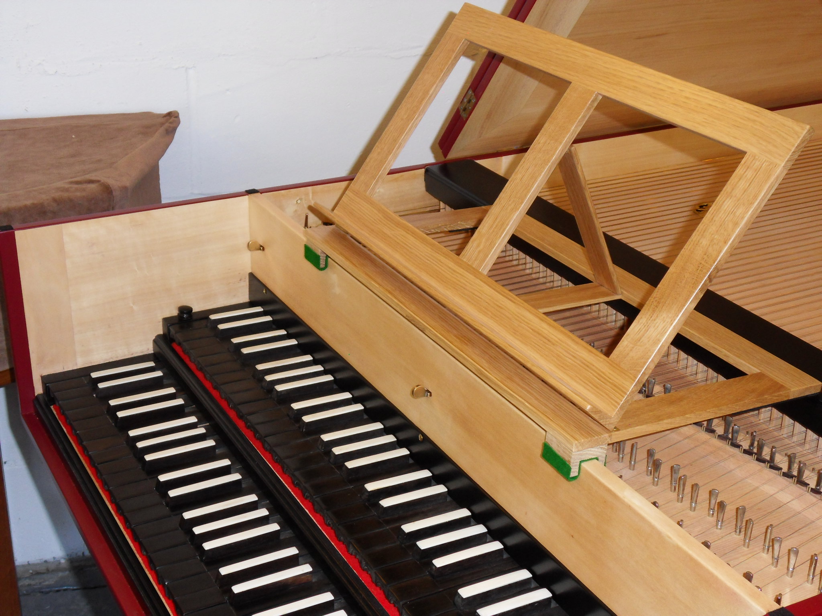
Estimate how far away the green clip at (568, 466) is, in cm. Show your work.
Opposite edges: (541, 455), (605, 460)
Real span ≈ 4.8 cm
Apparent span = √((605 − 541)² + (460 − 455)²) = 64 px
Focal length ≈ 1230 px
Depth = focal length × real span ÷ apparent span = 1230 × 4.8 ÷ 64 = 92.2 cm
